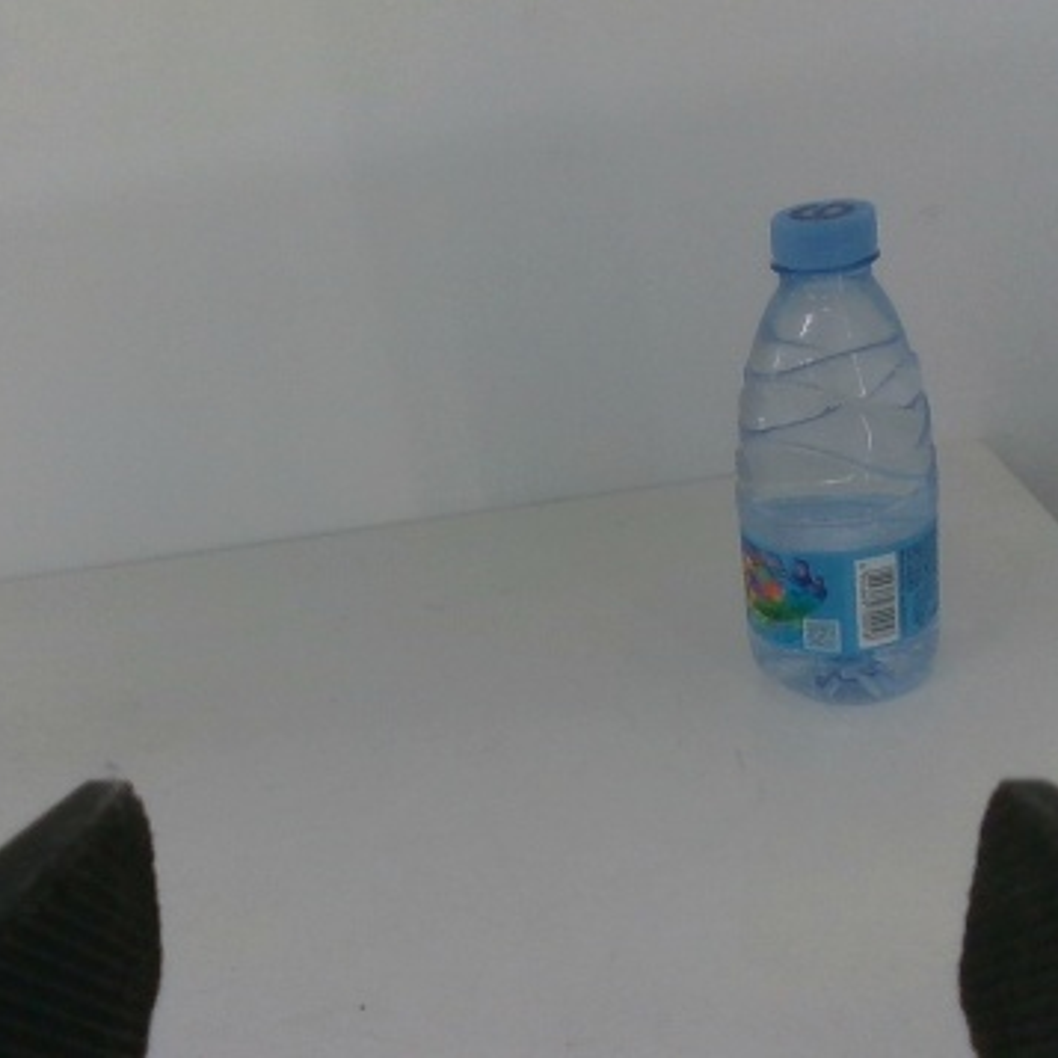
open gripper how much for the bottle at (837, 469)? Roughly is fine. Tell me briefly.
Somewhere near 60mm.

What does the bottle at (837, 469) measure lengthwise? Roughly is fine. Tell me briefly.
That's around 163mm.

